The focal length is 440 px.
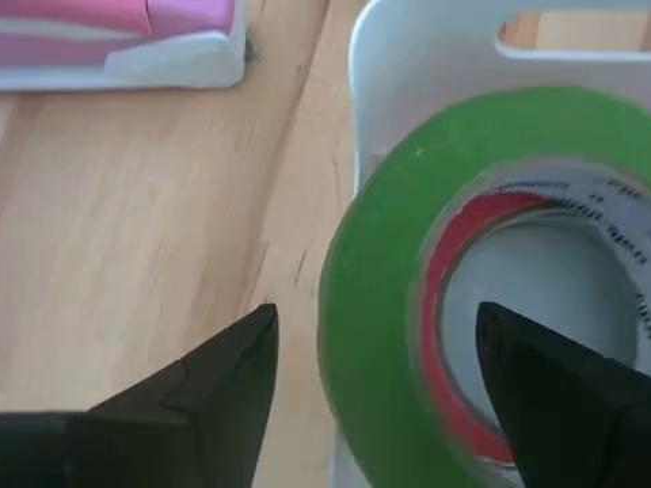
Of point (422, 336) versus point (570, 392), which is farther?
point (422, 336)

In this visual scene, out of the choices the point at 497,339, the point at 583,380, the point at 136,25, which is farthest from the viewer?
the point at 136,25

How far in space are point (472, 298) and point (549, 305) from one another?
2.5cm

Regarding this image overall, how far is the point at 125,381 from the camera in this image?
185 millimetres

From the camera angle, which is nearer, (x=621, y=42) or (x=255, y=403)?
(x=255, y=403)

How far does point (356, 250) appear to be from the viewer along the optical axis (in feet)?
0.34

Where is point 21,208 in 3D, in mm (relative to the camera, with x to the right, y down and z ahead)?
(-140, -17, 206)

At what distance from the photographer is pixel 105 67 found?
0.629 feet

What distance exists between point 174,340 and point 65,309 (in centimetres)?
5.2

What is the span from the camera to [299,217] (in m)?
0.18

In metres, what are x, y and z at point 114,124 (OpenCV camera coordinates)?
(-0.097, -0.056, 0.206)

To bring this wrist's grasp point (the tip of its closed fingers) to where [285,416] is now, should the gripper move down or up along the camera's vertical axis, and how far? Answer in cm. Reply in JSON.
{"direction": "down", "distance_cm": 4.9}

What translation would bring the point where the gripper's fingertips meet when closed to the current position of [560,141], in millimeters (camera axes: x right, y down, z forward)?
(45, -45, 0)

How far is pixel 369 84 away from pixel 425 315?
0.06 meters

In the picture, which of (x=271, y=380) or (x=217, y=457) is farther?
(x=271, y=380)

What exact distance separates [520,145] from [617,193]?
31 millimetres

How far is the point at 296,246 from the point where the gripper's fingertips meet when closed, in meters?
0.08

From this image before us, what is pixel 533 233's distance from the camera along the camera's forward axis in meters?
0.15

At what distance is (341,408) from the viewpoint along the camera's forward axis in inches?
3.91

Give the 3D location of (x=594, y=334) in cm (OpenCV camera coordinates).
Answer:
(8.7, 2.9, 13.8)

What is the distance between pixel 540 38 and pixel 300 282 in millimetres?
145

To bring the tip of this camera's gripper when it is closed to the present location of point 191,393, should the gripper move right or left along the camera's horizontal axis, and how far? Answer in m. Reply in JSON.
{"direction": "left", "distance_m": 0.033}

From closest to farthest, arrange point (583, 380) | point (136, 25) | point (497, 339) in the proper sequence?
1. point (583, 380)
2. point (497, 339)
3. point (136, 25)

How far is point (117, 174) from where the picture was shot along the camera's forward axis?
20.2 cm

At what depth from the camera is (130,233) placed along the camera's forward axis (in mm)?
196

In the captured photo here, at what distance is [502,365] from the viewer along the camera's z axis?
0.294ft

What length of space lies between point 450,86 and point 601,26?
0.10 metres
